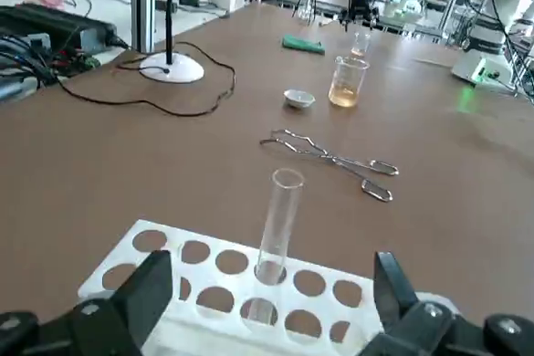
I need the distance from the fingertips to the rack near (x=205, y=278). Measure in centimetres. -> 10.0 cm
